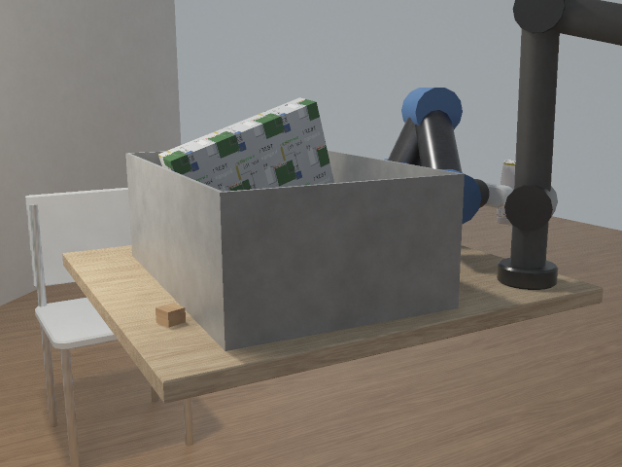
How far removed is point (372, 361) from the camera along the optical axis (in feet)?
9.906

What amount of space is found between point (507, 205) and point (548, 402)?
1706 millimetres

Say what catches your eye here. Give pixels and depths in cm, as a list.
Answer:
- block (170, 314): 101.3 cm

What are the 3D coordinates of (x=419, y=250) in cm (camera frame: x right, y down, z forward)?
(16.7, 2.6, 103.7)

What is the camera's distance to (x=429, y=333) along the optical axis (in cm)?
102.4

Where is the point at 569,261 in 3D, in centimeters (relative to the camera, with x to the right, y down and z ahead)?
(181.3, 19.5, 472.0)

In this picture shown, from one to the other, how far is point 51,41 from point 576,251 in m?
3.903

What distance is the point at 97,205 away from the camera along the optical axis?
2.396m

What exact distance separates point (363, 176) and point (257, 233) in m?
0.452

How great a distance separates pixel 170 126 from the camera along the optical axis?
5.752 meters

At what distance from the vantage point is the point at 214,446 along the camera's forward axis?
91.12 inches

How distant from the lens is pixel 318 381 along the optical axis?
2813mm

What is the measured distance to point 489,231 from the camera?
18.725 ft

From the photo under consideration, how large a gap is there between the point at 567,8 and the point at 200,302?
751mm

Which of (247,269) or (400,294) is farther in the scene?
(400,294)

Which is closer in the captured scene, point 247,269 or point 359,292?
point 247,269

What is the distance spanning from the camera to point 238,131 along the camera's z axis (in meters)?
1.193

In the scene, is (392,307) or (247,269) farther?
(392,307)
